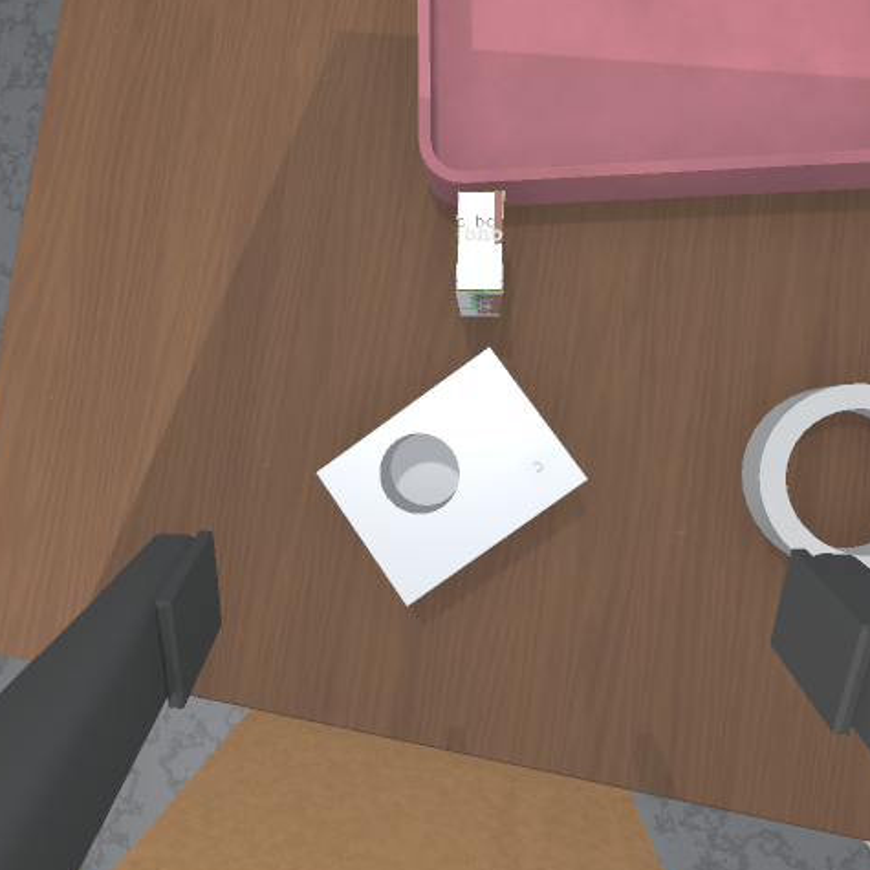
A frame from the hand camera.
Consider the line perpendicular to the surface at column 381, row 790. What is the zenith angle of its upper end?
90°
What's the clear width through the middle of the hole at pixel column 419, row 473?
4.1 cm
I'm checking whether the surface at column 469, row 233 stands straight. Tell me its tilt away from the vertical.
90°
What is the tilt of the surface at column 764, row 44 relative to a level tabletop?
0°
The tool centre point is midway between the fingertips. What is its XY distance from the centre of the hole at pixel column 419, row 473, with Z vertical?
3.5 cm
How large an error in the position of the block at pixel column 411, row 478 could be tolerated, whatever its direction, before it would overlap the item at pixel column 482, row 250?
2.6 cm
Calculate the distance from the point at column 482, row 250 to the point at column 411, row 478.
13.7 cm
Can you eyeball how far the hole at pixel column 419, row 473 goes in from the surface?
4.1 cm
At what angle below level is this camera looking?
86°
